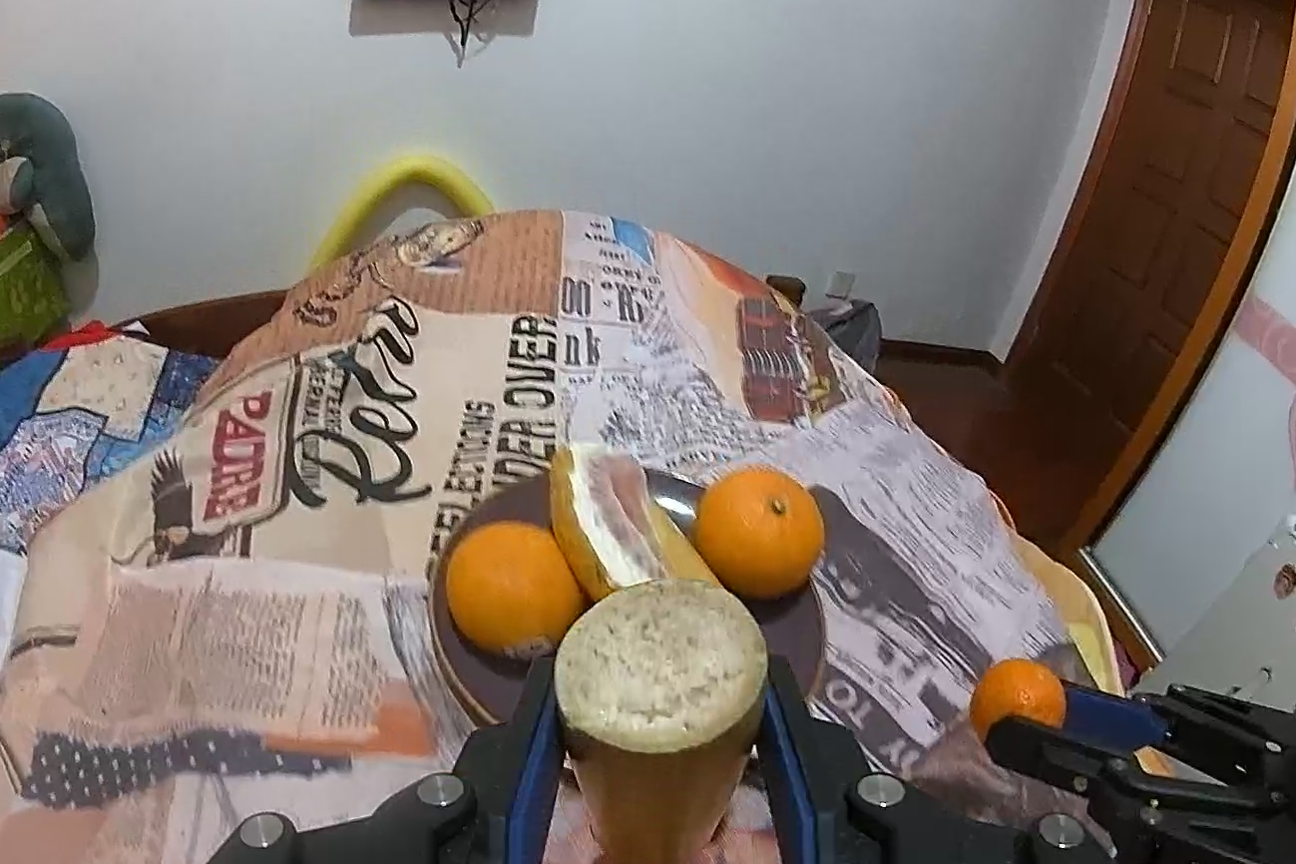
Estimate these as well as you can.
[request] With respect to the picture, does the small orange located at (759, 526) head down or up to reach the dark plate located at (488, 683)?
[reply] Down.
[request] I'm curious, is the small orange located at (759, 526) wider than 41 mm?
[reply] Yes.
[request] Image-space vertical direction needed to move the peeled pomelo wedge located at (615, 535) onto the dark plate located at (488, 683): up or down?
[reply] Down.
